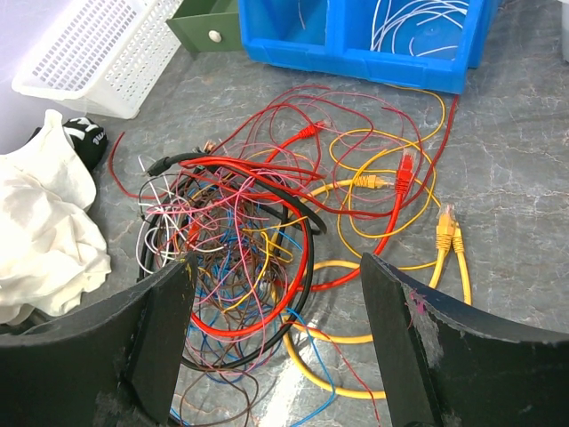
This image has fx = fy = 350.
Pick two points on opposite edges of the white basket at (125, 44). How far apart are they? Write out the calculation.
Physical size ≈ 26.9 cm
Edges: (30, 51), (169, 60)
Size in pixels = √((169 - 30)² + (60 - 51)²) = 139 px
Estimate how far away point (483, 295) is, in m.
0.308
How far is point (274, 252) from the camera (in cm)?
38.2
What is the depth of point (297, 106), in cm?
48.3
